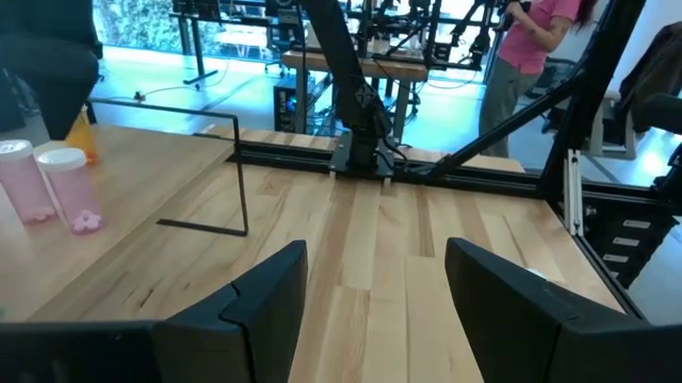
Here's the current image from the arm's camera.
Operator: What depth does the camera see the orange bottle at? Roughly is fine.
Robot: About 34 centimetres
Operator: In which direction and by how much should the end effector translate sideways to align with the orange bottle? Roughly is fine.
Robot: 28 centimetres to the left
